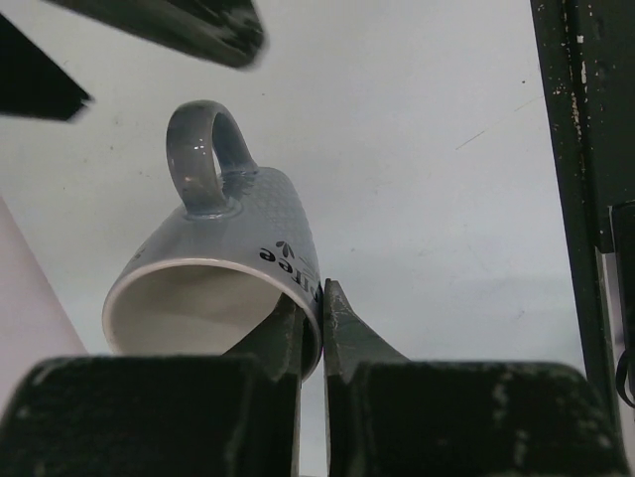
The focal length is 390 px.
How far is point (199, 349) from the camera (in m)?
0.154
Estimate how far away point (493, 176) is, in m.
0.338
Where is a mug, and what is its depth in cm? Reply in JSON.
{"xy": [164, 307], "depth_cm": 14.5}
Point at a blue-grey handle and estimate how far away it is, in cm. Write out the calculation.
Location: (201, 128)
Edges: (181, 107), (222, 188)
Span in the image = sqrt((222 - 181)**2 + (188 - 107)**2) = 91 px
Physical span ~ 2.6 cm
Depth = focal length * physical span / span in the image = 390 * 2.6 / 91 = 11.1 cm
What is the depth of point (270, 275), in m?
0.108
